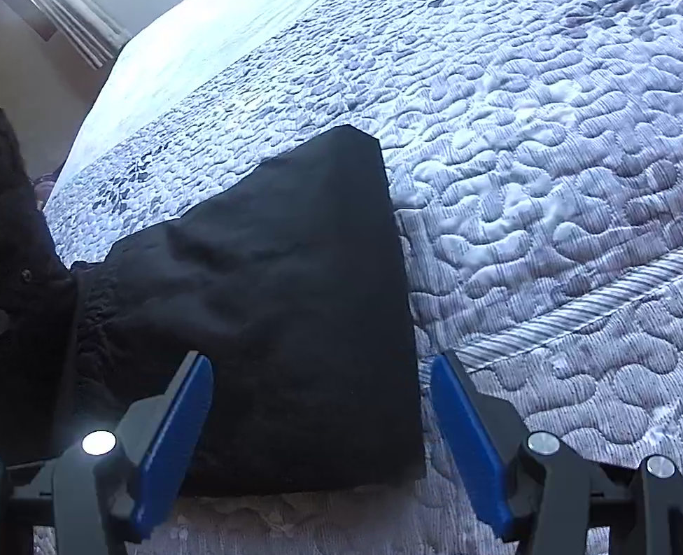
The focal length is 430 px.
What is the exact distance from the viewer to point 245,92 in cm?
56.4

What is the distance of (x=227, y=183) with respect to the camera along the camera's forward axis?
43.5cm

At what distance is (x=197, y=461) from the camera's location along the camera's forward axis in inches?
9.08

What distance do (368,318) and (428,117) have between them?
18.5cm

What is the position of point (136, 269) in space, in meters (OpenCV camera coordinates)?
(-0.158, -0.005, 0.306)

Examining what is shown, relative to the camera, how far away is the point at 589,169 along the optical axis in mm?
224

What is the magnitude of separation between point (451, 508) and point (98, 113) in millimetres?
1342

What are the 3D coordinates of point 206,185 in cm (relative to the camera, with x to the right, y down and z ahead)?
(-15.2, -10.3, 46.1)

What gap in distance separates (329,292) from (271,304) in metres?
0.034

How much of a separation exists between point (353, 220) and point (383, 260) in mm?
29

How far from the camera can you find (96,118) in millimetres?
1058

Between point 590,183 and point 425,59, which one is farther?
point 425,59

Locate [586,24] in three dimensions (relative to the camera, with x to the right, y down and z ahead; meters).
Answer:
(0.212, -0.211, 0.275)

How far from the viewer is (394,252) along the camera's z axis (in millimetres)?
245

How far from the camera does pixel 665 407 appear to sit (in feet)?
0.515

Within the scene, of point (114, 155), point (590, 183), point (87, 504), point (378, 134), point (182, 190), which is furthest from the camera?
point (114, 155)

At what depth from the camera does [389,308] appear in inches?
8.95

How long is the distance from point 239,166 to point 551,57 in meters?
0.326

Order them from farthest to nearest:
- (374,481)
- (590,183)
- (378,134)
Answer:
(378,134) > (590,183) > (374,481)

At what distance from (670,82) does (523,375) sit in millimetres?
227

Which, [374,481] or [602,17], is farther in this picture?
[602,17]

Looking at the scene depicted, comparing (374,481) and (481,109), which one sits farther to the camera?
(481,109)

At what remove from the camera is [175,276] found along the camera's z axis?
276mm
